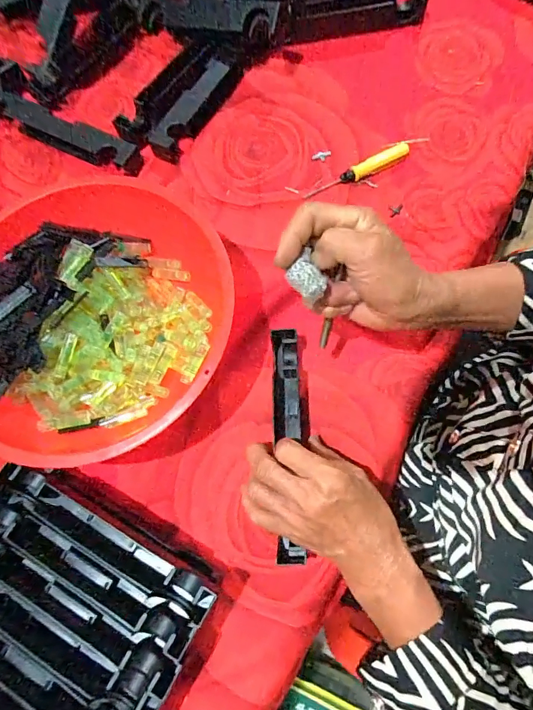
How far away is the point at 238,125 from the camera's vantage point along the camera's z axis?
0.498 meters

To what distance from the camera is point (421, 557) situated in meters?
0.360

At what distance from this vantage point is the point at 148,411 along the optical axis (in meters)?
0.372

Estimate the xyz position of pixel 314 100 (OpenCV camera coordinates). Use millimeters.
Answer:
(58, -299, 507)

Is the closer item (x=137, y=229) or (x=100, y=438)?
(x=100, y=438)

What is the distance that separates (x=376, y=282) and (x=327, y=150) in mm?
268

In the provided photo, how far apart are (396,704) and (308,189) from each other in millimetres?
462

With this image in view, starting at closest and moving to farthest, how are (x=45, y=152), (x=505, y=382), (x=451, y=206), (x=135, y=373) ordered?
1. (x=505, y=382)
2. (x=135, y=373)
3. (x=451, y=206)
4. (x=45, y=152)

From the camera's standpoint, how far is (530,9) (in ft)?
1.709

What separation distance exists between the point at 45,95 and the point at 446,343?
528 millimetres

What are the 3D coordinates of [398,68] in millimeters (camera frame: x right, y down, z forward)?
(159, -340, 509)

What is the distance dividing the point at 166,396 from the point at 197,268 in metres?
0.119

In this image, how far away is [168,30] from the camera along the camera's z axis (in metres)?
0.544

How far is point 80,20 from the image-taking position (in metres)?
0.541

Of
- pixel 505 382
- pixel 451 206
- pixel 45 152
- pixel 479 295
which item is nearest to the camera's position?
pixel 479 295

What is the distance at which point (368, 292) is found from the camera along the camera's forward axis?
286mm

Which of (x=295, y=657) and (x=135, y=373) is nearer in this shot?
(x=295, y=657)

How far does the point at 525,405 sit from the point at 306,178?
1.066ft

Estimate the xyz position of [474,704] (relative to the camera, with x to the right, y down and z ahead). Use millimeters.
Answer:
(135, 226, 248)

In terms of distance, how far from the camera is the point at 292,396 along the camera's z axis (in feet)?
1.265

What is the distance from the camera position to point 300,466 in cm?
29.0

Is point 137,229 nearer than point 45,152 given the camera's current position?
Yes

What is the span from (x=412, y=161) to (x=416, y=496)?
355 millimetres
